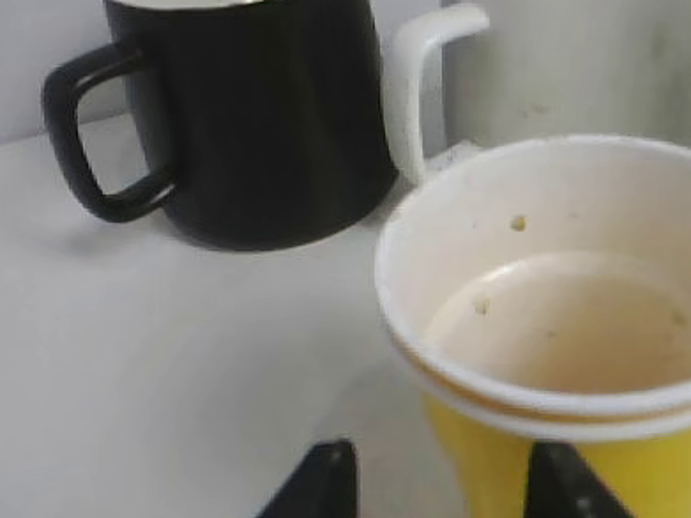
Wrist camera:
The nearer to the camera, of the surface at (x=52, y=163) and the surface at (x=665, y=241), is the surface at (x=665, y=241).
The 3D distance between the surface at (x=52, y=163) and the surface at (x=665, y=241) comes to 27 cm.
The surface at (x=612, y=292) sits 18 cm from the camera.
Checking the surface at (x=248, y=69) against the surface at (x=138, y=239), the farther from the camera turns out to be the surface at (x=138, y=239).
From the lens, the surface at (x=186, y=131) is about 28 cm away.
The distance between the camera and the surface at (x=334, y=356) comes out to 25 cm.
As the crow flies, the surface at (x=248, y=69) to the surface at (x=186, y=131) is 3 cm.
